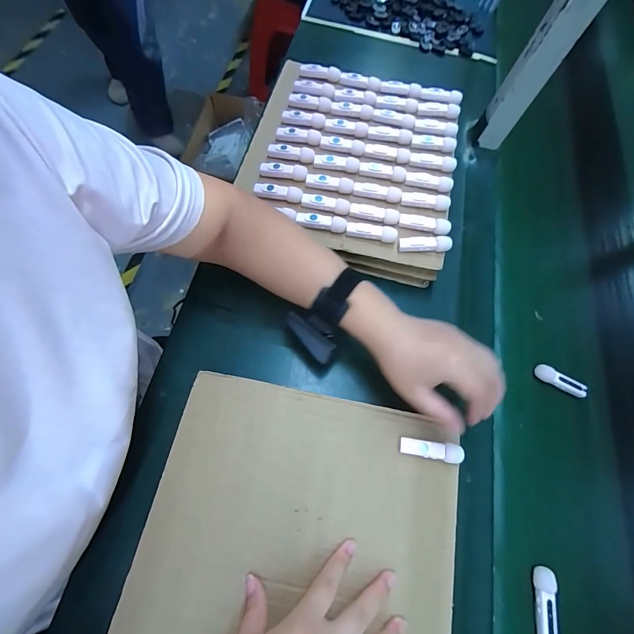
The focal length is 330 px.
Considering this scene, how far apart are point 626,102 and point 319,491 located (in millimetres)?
1167

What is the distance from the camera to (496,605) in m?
0.339

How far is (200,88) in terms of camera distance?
5.289 ft

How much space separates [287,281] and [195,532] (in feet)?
0.841

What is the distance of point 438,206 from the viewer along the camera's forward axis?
1.455 ft

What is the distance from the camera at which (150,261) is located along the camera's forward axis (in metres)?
1.166

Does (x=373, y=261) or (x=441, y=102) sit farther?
(x=441, y=102)

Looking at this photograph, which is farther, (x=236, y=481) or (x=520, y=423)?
(x=520, y=423)

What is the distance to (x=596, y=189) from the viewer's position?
39.82 inches

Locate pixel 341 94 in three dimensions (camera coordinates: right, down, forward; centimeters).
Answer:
(3.9, -34.8, 51.6)

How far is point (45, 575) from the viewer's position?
228mm

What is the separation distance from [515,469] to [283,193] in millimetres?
442

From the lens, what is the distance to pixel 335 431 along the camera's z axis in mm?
359

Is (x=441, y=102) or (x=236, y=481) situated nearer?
(x=236, y=481)

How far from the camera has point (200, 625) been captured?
0.289 m

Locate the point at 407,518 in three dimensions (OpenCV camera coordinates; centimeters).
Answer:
(9.1, 20.1, 33.0)

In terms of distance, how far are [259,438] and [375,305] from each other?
7.38 inches

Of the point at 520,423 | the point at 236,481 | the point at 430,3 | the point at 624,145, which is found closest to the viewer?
the point at 236,481

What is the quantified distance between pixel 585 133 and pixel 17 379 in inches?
52.55

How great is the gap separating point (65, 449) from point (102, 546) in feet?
0.576

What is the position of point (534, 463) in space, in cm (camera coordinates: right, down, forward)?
(25.6, 17.3, 38.9)

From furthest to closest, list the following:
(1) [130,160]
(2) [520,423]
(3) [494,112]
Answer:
1. (3) [494,112]
2. (2) [520,423]
3. (1) [130,160]

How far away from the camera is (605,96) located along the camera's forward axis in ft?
2.784
